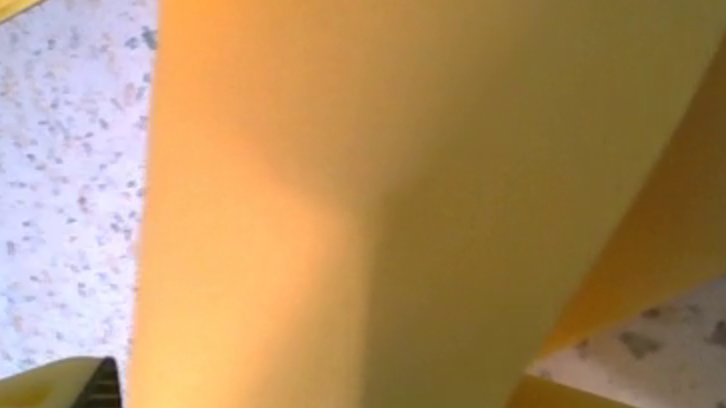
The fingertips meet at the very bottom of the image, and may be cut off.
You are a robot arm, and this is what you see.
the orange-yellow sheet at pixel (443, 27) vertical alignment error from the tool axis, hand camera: 36 millimetres up
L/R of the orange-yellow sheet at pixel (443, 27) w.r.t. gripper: Right
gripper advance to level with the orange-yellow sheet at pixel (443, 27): 27 millimetres
